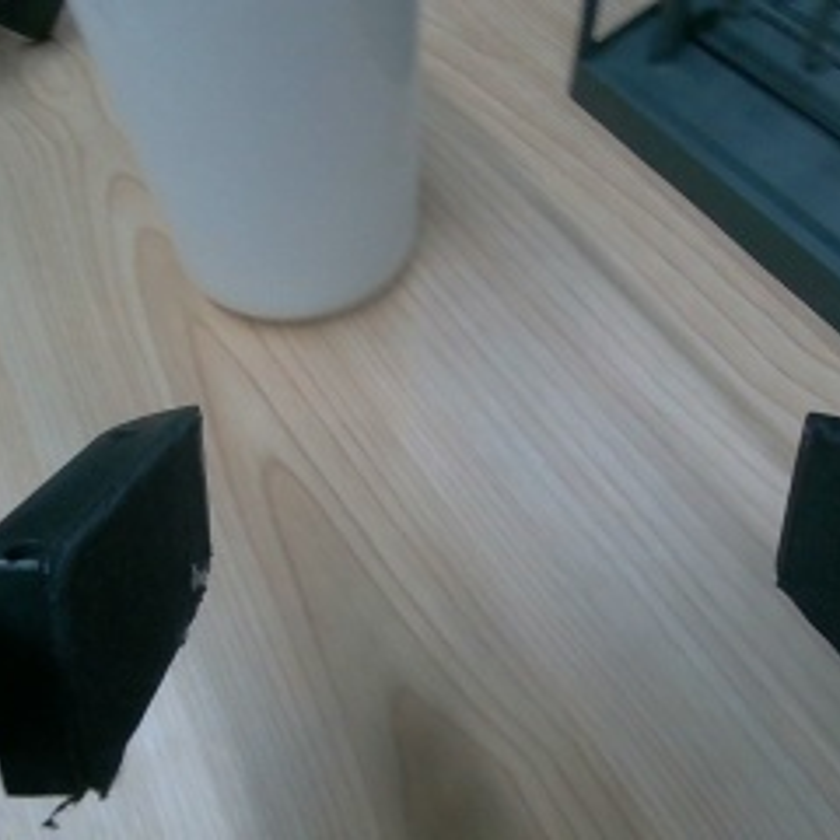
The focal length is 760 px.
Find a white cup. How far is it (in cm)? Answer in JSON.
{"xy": [264, 85], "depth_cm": 14.1}
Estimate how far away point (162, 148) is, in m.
0.157
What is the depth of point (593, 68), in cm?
23.3
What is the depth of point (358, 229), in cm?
17.8
